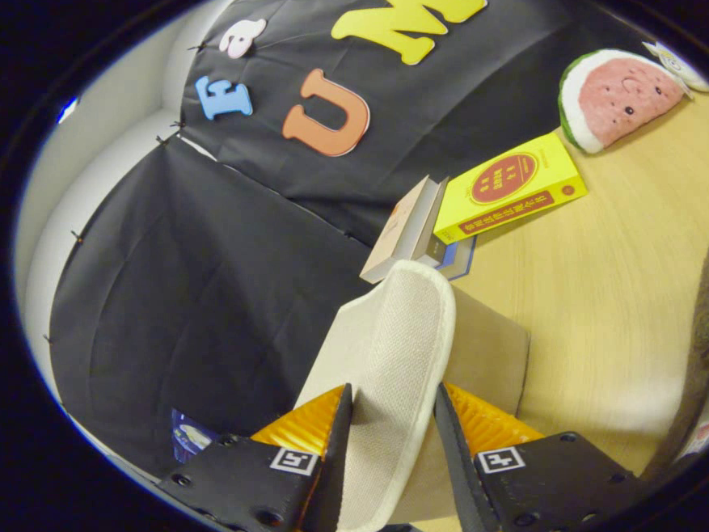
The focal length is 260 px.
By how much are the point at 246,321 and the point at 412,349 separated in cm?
95.2

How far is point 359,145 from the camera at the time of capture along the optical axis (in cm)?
75.9

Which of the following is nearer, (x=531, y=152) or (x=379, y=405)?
(x=379, y=405)

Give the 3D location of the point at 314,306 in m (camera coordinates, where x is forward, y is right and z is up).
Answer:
(1.018, -0.164, -0.179)

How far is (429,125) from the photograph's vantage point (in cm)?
59.4

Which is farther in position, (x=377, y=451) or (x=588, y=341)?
(x=588, y=341)

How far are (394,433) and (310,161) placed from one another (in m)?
0.991

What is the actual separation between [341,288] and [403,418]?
3.100ft

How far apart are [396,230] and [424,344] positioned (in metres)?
0.404

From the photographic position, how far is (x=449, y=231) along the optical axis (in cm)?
41.4

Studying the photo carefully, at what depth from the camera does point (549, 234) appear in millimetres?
273

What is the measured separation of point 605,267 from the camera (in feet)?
0.546

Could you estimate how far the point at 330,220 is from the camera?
1.101 meters

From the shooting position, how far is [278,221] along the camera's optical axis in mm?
1077

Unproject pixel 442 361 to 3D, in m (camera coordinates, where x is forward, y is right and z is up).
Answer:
(0.129, 0.047, -0.060)

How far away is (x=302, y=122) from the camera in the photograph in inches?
30.89

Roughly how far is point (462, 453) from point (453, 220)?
39.6 cm

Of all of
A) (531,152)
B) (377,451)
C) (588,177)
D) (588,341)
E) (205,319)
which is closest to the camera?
(377,451)

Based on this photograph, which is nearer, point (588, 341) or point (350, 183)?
point (588, 341)

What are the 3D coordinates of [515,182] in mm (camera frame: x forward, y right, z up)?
(316, 233, 148)

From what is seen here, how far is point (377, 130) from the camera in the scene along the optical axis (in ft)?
2.247

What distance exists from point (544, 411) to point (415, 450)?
0.137 metres

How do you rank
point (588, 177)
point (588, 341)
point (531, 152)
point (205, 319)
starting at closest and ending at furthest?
point (588, 341) < point (588, 177) < point (531, 152) < point (205, 319)
